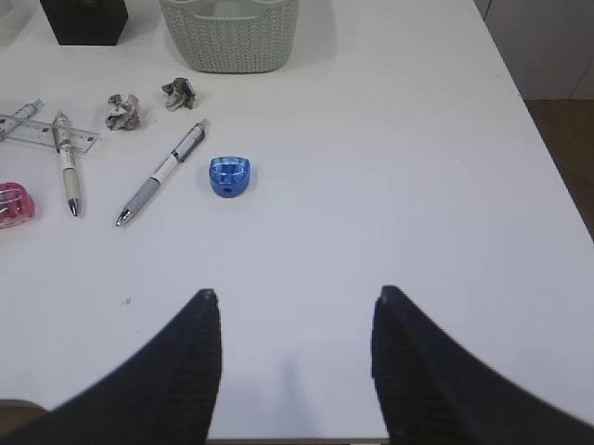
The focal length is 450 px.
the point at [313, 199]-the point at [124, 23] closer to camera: The point at [313, 199]
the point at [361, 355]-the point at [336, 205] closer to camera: The point at [361, 355]
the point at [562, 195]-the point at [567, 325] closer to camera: The point at [567, 325]
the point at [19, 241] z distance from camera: 391 mm
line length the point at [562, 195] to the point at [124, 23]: 554 mm
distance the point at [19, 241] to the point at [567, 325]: 449 mm
